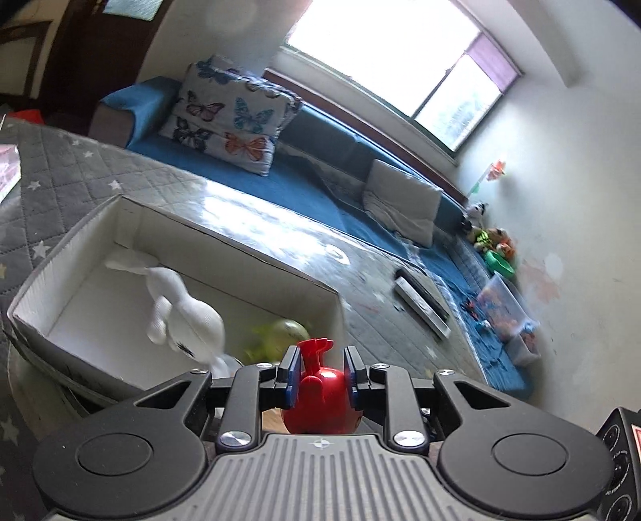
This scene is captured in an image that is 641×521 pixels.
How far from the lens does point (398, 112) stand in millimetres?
2369

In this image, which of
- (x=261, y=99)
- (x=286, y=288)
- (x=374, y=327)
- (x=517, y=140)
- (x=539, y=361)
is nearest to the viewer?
(x=286, y=288)

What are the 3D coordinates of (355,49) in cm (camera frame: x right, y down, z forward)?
(27.4, -198.9, 197.4)

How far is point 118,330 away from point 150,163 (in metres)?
0.347

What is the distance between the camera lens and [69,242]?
0.594 ft

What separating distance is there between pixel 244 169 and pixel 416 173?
1.333 m

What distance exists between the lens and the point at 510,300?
1608 millimetres

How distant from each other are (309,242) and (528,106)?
2909 millimetres

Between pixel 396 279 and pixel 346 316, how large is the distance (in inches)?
8.97

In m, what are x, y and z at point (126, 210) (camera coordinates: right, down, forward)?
(-0.210, -0.077, 0.261)

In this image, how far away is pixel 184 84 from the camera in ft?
3.760

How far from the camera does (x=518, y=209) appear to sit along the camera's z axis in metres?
1.972

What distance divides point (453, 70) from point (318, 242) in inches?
110.37

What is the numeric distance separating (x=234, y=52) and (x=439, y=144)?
2120 millimetres

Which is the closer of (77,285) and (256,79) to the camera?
(77,285)

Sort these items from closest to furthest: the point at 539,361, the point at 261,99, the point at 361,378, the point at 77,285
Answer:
the point at 361,378 < the point at 77,285 < the point at 261,99 < the point at 539,361

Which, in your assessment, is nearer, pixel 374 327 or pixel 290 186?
pixel 374 327

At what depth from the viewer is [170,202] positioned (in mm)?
397

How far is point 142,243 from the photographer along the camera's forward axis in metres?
0.289

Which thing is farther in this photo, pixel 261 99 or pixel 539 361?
pixel 539 361

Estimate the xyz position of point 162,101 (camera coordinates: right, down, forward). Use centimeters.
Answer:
(-73.7, -82.4, 102.6)

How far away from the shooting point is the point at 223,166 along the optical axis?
4.125 ft

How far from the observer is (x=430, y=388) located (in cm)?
9.2
